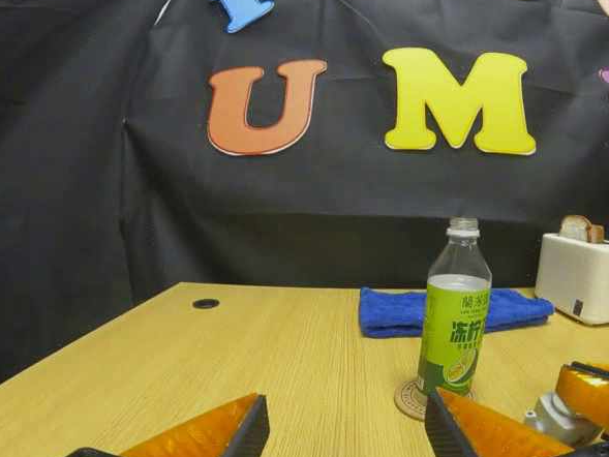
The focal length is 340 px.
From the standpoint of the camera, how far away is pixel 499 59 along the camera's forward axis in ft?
1.857

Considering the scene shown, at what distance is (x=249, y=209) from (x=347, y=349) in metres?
0.430

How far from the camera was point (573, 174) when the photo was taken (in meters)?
0.546

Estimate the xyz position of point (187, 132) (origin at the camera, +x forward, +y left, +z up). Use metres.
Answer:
(0.743, 0.291, 0.270)

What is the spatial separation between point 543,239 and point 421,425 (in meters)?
0.539

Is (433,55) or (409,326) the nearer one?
(409,326)

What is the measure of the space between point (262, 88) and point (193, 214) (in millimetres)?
377

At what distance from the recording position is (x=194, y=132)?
0.744m

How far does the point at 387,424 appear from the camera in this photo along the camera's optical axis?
246 mm

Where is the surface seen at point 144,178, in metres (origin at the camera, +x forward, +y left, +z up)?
(0.778, 0.420, 0.156)

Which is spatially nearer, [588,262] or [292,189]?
[588,262]

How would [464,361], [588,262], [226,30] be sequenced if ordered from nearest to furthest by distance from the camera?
[464,361] → [588,262] → [226,30]

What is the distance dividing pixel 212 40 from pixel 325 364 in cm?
92.3

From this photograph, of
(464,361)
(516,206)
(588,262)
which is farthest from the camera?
(516,206)

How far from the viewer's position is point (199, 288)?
28.56 inches

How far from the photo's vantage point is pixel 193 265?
0.792m

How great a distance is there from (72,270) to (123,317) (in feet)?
0.807

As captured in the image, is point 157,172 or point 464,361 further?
point 157,172

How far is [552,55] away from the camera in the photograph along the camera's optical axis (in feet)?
1.723

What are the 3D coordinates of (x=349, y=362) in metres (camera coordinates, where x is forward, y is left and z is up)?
(0.378, -0.055, -0.191)

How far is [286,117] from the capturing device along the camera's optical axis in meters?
0.701

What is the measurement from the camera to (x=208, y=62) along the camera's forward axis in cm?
75.0

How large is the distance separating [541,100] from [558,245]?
384 millimetres
